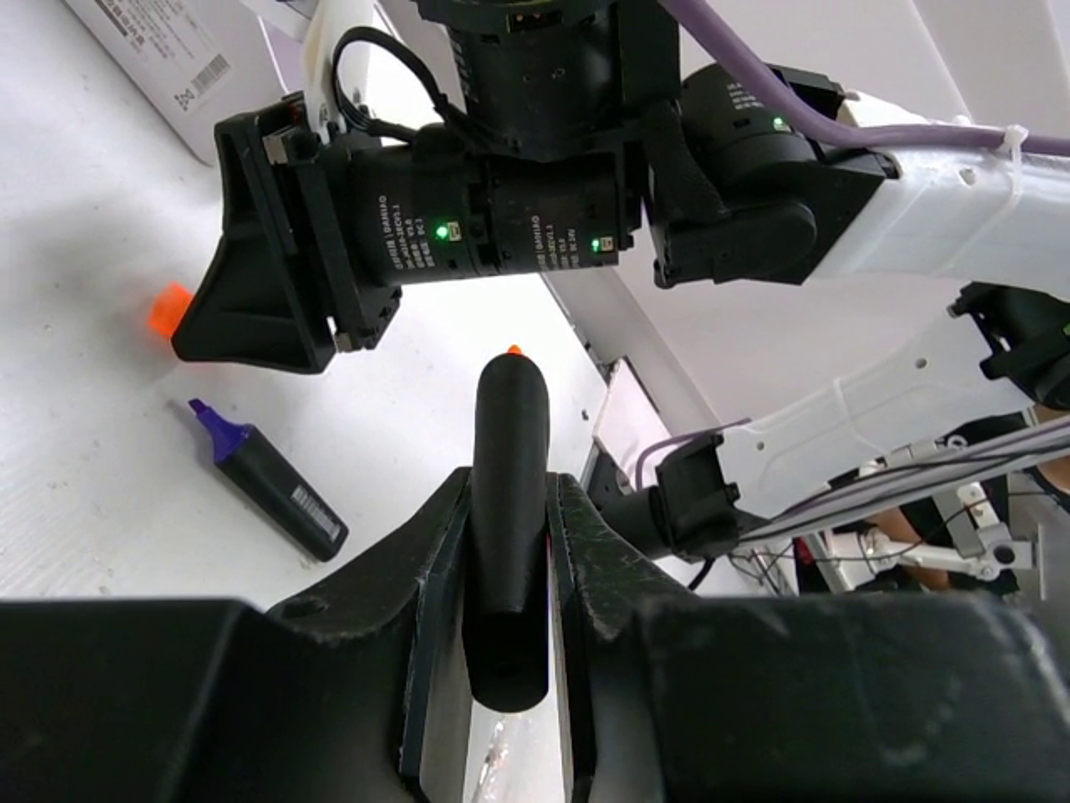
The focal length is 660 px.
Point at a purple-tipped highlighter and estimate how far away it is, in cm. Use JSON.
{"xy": [243, 452], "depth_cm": 29.5}
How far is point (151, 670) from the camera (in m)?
0.033
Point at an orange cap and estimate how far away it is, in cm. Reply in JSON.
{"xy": [173, 301], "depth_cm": 30.3}
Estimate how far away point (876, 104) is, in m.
0.271
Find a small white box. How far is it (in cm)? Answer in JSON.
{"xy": [198, 57], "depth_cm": 32.5}
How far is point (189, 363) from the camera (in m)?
0.307
